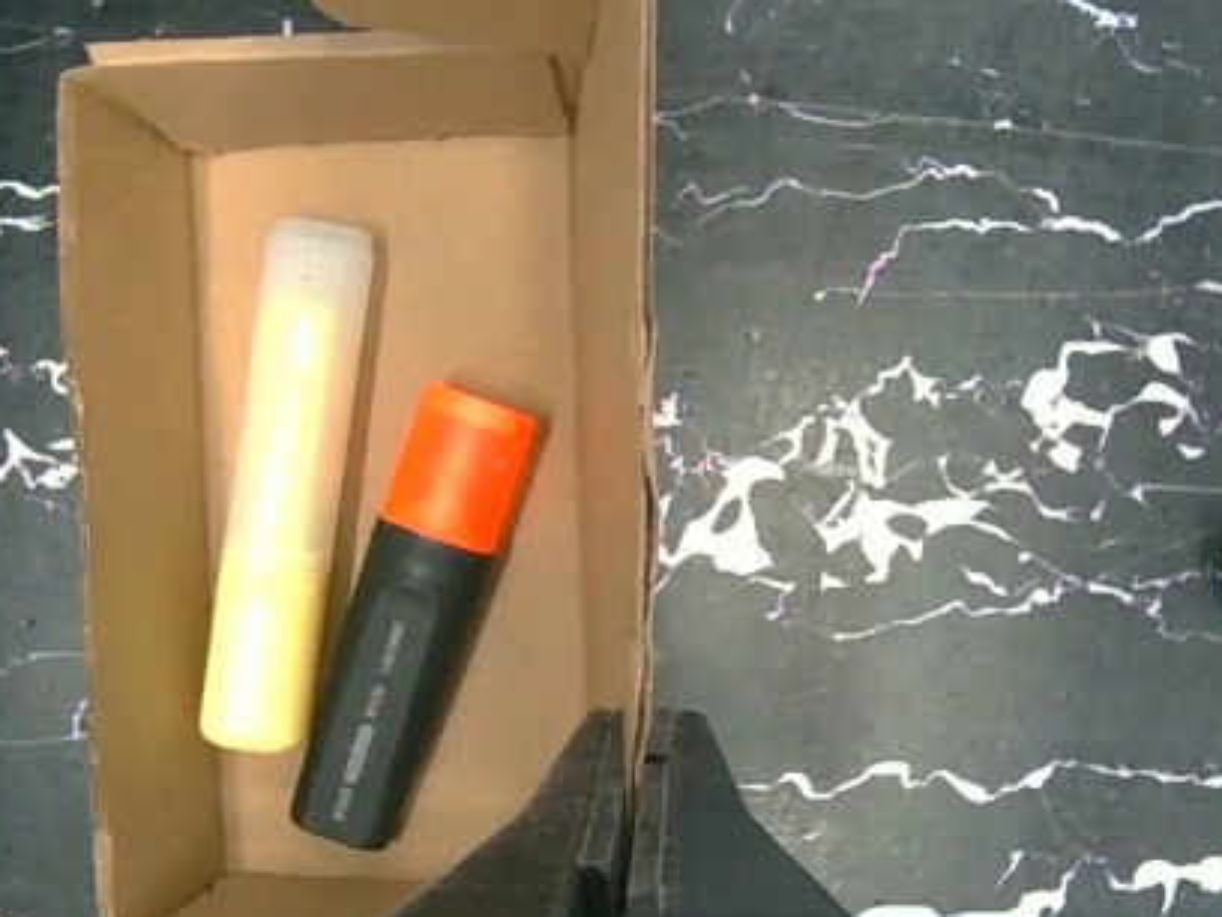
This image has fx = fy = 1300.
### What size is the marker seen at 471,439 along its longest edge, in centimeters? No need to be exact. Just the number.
10

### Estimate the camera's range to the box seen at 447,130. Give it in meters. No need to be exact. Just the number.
0.28

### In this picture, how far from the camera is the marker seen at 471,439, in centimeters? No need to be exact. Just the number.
27

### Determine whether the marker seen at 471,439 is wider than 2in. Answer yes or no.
no

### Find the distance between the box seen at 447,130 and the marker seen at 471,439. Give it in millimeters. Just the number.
70

